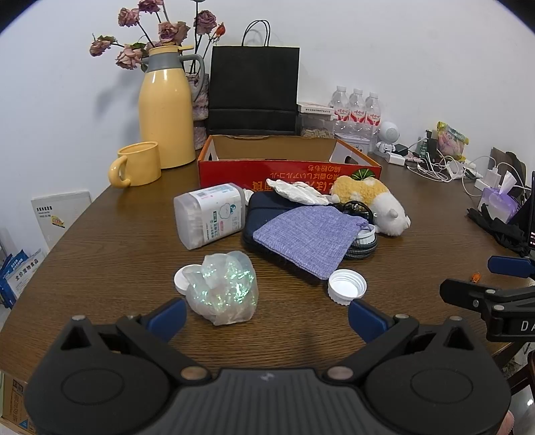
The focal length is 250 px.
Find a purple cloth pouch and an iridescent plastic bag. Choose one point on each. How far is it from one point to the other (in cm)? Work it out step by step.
Purple cloth pouch: at (314, 237), depth ≈ 29.8 cm
Iridescent plastic bag: at (221, 293), depth ≈ 18.8 cm
Gap across the image ≈ 10.3 cm
Depth gap = 29.8 - 18.8 = 11.0 cm
Straight-line distance = sqrt(gap across the image^2 + depth gap^2) = sqrt(10.3^2 + 11.0^2) = 15.1 cm
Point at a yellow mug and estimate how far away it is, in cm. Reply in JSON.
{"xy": [138, 162], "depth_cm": 44.5}
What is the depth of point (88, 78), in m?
0.577
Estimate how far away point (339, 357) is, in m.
0.193
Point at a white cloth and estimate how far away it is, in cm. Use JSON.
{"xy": [298, 192], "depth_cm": 36.0}
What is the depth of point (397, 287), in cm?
26.4
